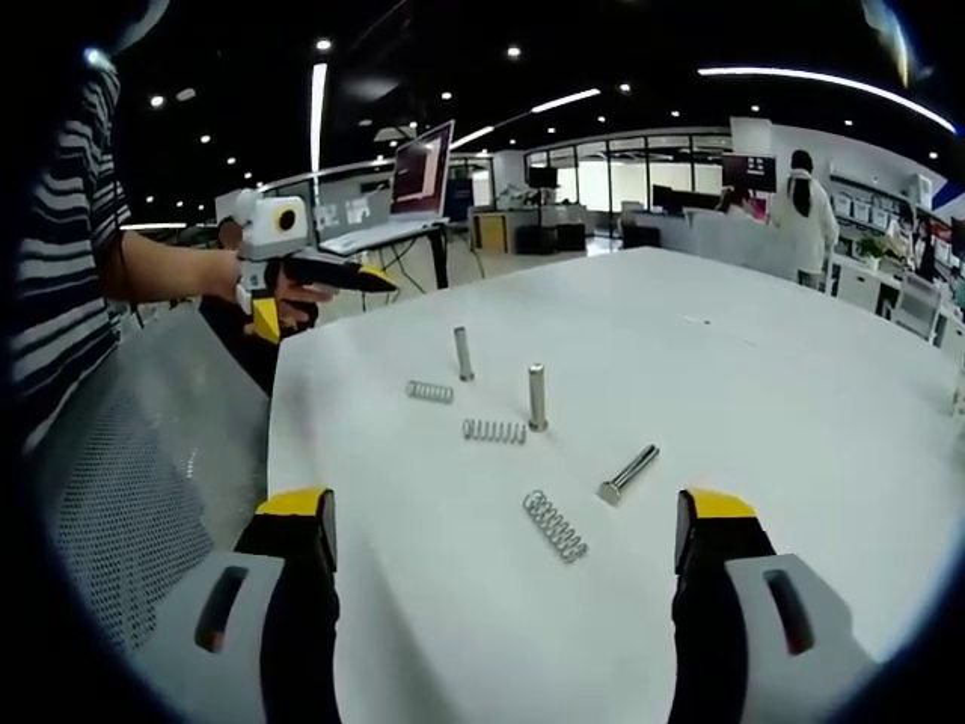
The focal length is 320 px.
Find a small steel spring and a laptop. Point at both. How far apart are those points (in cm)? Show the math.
Small steel spring: at (487, 430), depth: about 26.4 cm
Laptop: at (419, 174), depth: about 70.8 cm
Gap in the image plane: about 56.3 cm
Depth gap = 70.8 - 26.4 = 44.4 cm
Distance = sqrt(gap in the image plane^2 + depth gap^2) = sqrt(56.3^2 + 44.4^2) = 71.7 cm
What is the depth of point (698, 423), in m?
0.24
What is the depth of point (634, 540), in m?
0.15
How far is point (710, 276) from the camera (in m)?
0.69
